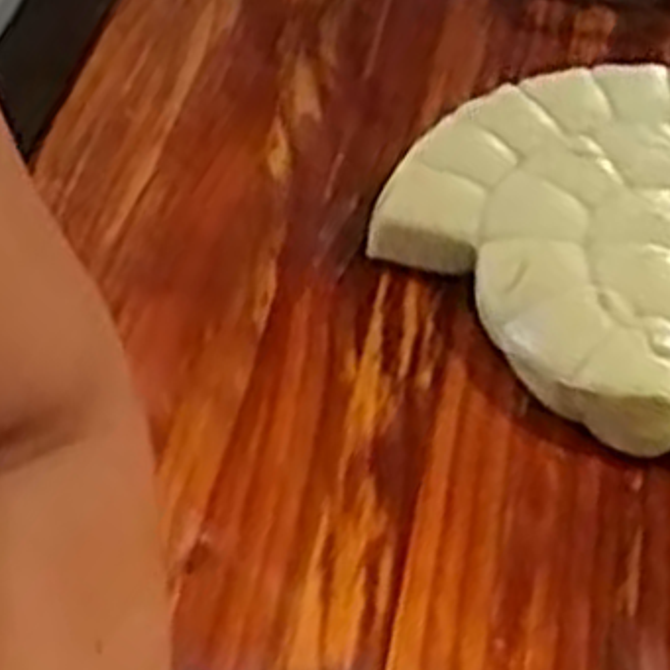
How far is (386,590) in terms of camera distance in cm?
69.5

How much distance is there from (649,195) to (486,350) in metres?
0.131

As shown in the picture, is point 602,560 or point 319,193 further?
point 319,193

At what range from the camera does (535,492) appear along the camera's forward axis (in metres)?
0.739

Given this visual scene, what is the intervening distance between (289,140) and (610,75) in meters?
0.193

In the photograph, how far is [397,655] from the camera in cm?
66.8

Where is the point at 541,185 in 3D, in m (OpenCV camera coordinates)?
(0.110, -0.080, 0.809)

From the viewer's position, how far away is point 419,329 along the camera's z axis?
2.624 ft

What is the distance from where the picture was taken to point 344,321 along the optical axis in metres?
0.813

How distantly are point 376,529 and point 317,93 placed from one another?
31.8cm

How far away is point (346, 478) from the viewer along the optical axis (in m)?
0.738

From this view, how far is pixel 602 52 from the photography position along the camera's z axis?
0.992 metres

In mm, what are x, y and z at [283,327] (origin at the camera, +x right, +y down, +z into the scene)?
(-27, -4, 807)

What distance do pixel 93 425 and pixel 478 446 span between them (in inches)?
17.32

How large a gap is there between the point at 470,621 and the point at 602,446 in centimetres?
12.0

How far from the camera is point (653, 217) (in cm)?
80.6

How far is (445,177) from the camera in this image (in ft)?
2.681

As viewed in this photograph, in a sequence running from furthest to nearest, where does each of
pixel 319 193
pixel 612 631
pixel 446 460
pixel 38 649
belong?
pixel 319 193
pixel 446 460
pixel 612 631
pixel 38 649

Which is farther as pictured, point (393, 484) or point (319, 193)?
point (319, 193)

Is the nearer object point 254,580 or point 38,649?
point 38,649

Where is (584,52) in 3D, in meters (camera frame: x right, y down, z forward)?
(0.165, -0.187, 1.001)

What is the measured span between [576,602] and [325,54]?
0.404 meters

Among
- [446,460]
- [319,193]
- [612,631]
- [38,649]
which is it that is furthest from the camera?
[319,193]
